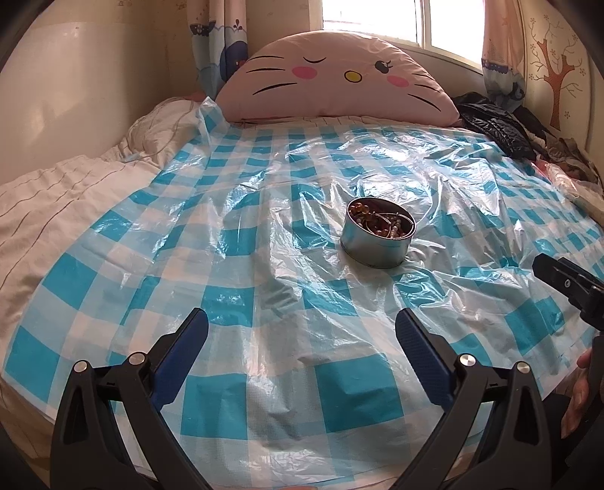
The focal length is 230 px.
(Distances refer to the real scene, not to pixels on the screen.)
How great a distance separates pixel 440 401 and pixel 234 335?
0.595 feet

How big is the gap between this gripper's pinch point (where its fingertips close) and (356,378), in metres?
0.079

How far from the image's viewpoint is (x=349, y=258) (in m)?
0.291

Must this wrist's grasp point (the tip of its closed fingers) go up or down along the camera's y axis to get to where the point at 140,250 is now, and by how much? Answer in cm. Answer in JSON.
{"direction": "up", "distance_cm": 2.9}

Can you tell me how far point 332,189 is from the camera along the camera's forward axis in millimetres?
409

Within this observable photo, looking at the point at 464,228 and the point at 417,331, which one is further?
the point at 464,228

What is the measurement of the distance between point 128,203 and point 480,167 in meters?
0.823

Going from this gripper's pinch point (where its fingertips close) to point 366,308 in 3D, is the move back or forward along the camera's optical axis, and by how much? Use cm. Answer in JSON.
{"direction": "forward", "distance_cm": 9.7}

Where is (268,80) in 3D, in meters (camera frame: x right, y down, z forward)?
(-0.123, -0.647, 0.740)

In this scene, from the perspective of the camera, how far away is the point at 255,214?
359mm

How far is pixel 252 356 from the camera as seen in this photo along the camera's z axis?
180mm

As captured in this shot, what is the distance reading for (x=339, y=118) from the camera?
0.834m

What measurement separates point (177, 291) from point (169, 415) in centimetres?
13.7

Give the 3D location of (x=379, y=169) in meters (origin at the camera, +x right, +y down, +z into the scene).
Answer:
(0.183, -0.174, 0.492)

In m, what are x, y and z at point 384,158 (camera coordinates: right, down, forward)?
(0.225, -0.230, 0.558)

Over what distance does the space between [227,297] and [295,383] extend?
0.124m

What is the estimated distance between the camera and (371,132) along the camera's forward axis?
0.735 meters

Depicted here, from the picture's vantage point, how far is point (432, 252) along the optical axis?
29.1cm

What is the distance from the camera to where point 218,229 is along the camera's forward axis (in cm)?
33.2

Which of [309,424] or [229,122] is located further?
[229,122]

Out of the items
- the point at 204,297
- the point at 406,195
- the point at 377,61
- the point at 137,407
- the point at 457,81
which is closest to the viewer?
the point at 137,407

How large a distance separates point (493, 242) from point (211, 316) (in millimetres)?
416

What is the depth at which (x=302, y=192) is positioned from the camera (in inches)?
15.56

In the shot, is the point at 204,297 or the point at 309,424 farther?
the point at 204,297

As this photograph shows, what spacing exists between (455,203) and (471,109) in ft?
2.951

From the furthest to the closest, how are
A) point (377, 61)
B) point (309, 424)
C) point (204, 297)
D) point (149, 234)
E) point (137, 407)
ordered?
point (377, 61)
point (149, 234)
point (204, 297)
point (309, 424)
point (137, 407)

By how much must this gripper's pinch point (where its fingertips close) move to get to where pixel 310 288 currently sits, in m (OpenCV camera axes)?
(0.011, 0.010, 0.115)
